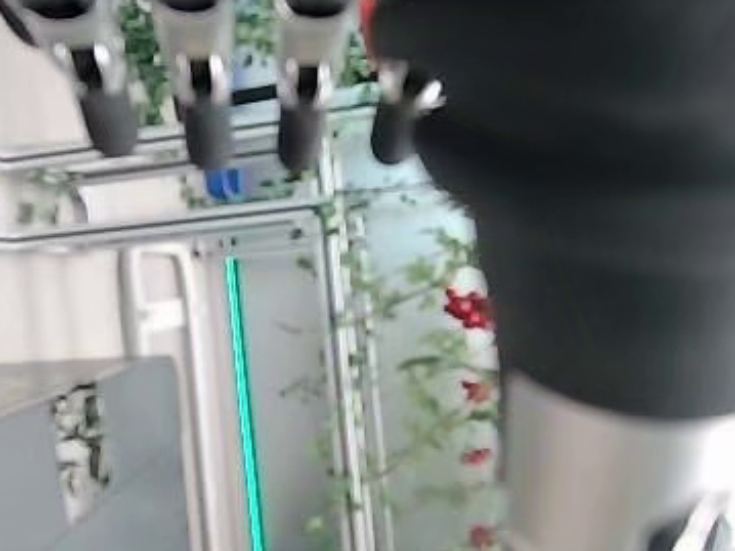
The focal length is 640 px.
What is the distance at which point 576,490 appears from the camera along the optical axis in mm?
90

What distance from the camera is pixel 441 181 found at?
8.8cm

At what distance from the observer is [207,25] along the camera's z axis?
131 mm

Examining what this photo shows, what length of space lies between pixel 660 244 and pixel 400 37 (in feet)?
0.125

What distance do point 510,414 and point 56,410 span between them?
652mm

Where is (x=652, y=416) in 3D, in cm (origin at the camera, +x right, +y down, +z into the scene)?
(3.4, 1.8, 8.2)

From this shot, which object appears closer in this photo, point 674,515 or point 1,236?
point 674,515

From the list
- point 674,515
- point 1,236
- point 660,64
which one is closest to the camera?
point 660,64

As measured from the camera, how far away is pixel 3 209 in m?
1.507

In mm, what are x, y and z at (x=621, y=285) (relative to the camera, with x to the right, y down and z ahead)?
(28, 2, 76)

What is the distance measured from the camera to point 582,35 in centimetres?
6.6

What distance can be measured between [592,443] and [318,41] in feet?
0.308

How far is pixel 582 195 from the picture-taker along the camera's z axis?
0.073 meters

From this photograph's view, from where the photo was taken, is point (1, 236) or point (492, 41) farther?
point (1, 236)

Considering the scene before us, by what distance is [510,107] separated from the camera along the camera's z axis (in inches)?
2.93

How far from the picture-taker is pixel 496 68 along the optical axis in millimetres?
73

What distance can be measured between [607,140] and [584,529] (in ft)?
0.177

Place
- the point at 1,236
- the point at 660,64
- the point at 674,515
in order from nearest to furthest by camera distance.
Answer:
the point at 660,64
the point at 674,515
the point at 1,236

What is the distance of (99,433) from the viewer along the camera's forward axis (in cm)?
72.3

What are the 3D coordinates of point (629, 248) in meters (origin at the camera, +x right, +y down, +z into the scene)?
(0.028, -0.002, 0.073)

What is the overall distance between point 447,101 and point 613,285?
2.9cm
